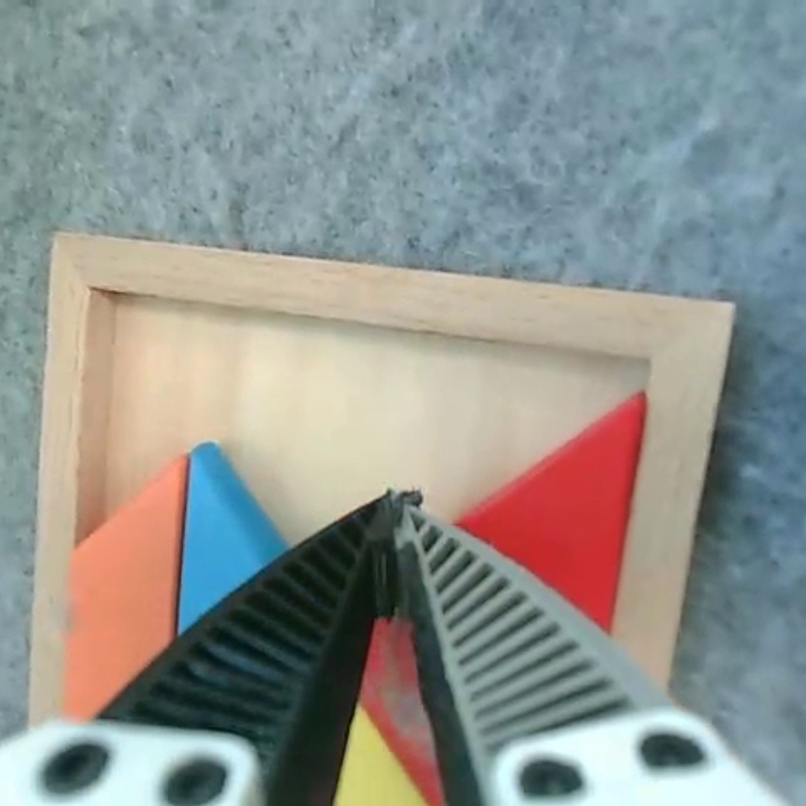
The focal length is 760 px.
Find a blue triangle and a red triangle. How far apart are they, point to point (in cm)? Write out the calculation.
Blue triangle: at (232, 538), depth ≈ 13.5 cm
Red triangle: at (560, 519), depth ≈ 11.6 cm
Offset across the image ≈ 5.5 cm
Depth offset = 13.5 - 11.6 = 1.9 cm
Straight-line distance = √(offset across the image² + depth offset²) = √(5.5² + 1.9²) = 5.8 cm
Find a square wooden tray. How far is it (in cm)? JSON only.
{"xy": [346, 382], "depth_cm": 13.3}
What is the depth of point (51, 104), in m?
0.15
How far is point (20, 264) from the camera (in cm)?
15.9
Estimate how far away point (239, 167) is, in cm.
13.9
